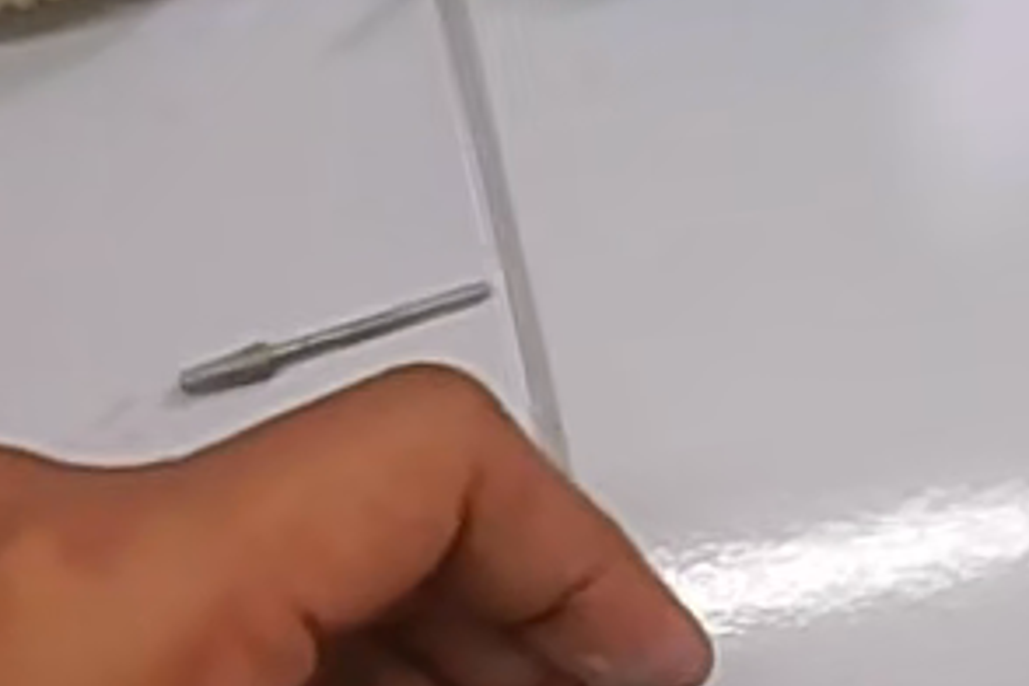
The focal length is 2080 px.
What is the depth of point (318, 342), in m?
0.284
